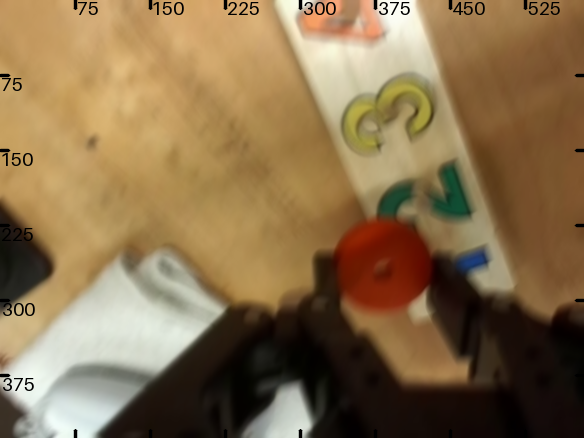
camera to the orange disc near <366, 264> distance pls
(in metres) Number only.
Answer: 0.161
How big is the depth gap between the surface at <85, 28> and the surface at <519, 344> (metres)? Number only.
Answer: 0.117
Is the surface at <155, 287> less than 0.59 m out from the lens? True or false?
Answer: True.
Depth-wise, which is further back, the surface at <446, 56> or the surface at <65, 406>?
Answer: surface at <65, 406>
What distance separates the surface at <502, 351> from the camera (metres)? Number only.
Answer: 0.096
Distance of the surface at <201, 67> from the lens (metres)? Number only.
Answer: 0.215
